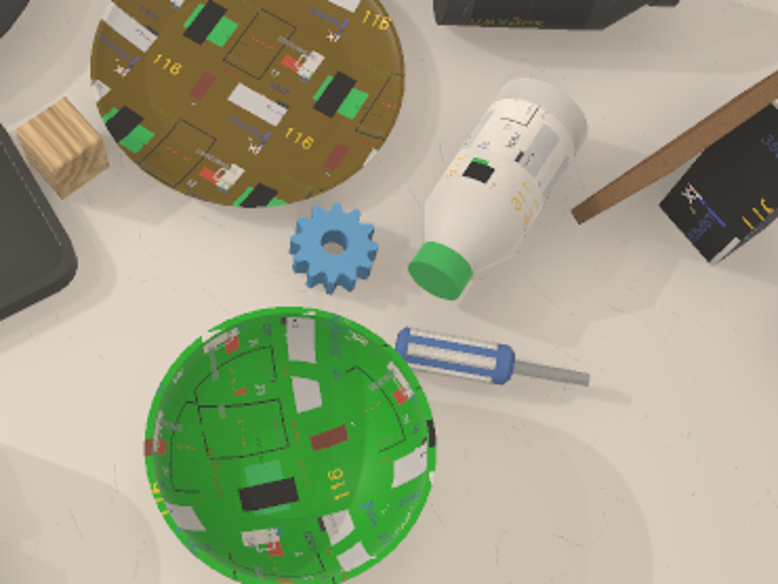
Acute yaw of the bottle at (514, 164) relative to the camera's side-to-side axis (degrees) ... 59 degrees
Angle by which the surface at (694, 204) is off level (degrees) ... 90 degrees
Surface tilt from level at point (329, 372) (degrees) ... 53 degrees
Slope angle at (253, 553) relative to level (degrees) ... 51 degrees
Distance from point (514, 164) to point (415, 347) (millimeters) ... 103 mm
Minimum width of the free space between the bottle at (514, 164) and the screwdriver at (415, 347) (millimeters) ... 17 mm
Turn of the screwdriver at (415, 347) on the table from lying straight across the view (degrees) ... 8 degrees
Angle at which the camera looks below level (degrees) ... 66 degrees
